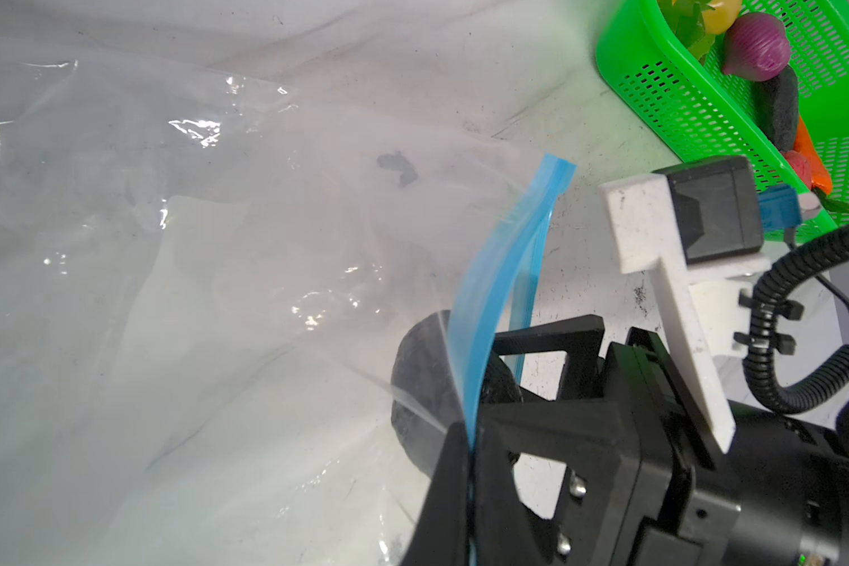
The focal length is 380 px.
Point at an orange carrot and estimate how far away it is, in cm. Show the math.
Location: (804, 145)
Opposite edges: (797, 132), (828, 195)
Apparent span = sqrt((828 - 797)^2 + (195 - 132)^2) = 70 px
Physical span ≈ 8.3 cm
Distance = focal length * physical span / apparent span = 380 * 8.3 / 70 = 45.1 cm
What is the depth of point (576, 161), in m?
0.36
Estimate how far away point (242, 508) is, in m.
0.22
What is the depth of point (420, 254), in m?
0.28
